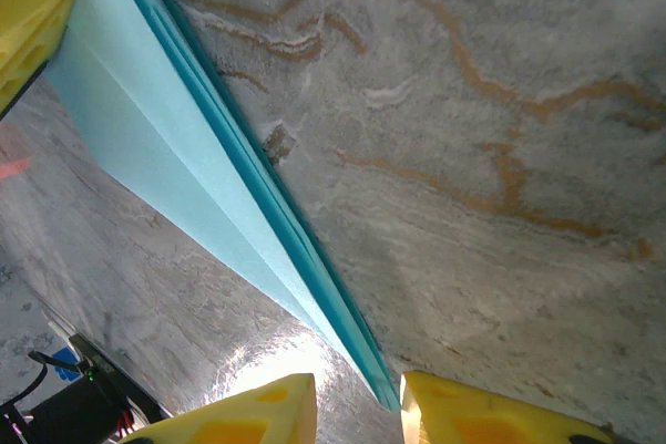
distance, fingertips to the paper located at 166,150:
8.0 cm
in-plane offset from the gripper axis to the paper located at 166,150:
left by 5.2 cm; up by 4.1 cm
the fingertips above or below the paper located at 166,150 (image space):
below
